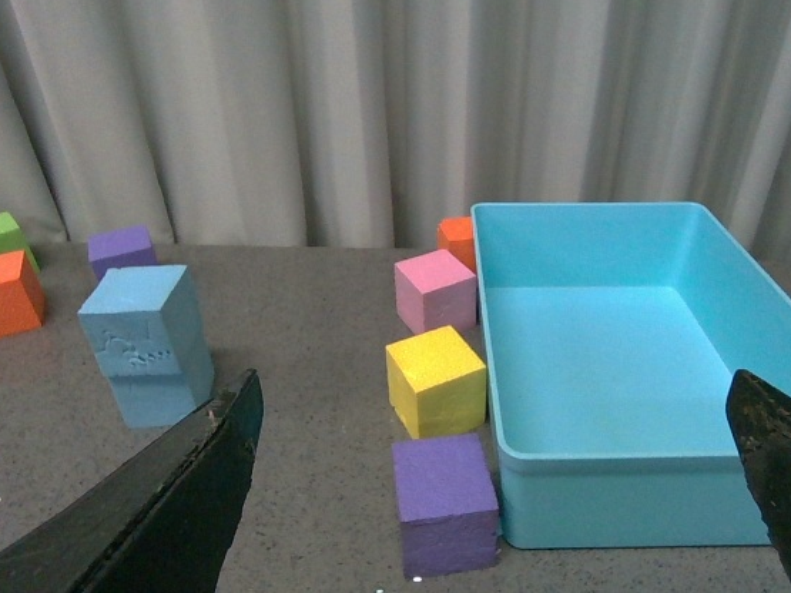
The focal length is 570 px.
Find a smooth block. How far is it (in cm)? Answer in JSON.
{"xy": [443, 486], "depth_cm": 34.5}
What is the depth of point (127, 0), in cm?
59.6
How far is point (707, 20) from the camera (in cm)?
57.8
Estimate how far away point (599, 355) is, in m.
0.533
